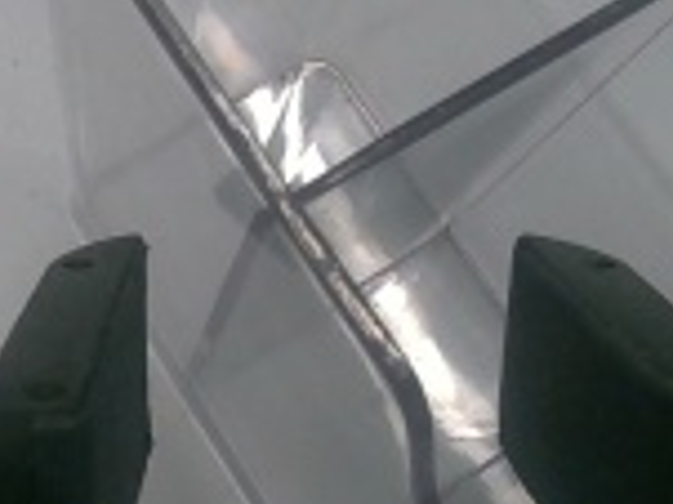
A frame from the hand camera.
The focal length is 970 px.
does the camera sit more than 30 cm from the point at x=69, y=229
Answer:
No
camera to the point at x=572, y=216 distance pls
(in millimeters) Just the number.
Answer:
199
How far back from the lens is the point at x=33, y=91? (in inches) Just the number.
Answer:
7.0
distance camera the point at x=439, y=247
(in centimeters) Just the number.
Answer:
18.9
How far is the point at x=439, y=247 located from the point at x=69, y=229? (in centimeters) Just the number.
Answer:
7.0
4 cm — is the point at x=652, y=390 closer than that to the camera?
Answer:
No
